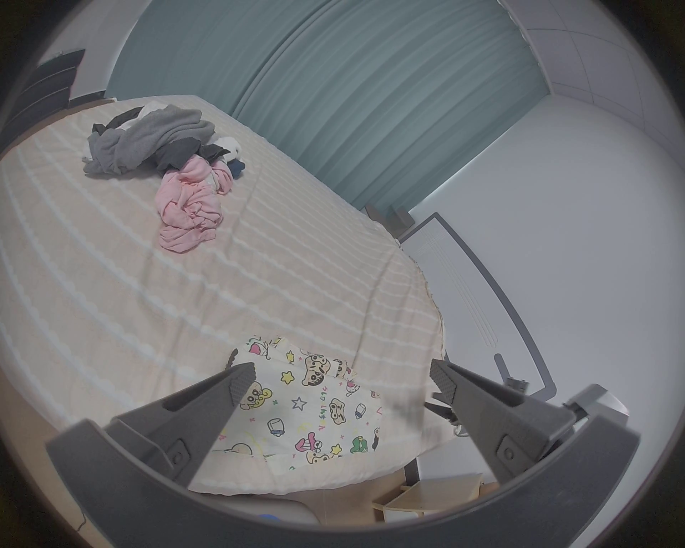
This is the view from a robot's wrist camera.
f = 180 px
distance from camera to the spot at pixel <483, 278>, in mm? From where the picture was taken, the spot at pixel <483, 278> is about 910 mm away.
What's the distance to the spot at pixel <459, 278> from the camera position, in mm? Along the camera's viewing axis, the spot at pixel <459, 278> is 1029 mm out.
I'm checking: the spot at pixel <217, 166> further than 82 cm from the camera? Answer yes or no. no
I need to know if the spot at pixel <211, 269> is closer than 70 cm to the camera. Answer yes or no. yes
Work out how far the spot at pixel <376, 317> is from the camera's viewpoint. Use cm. Relative to the camera, the spot at pixel <376, 317> sits at a depth of 64 cm.
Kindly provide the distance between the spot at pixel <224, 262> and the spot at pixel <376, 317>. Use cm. The spot at pixel <376, 317> lies at a distance from the spot at pixel <224, 262> of about 51 cm.
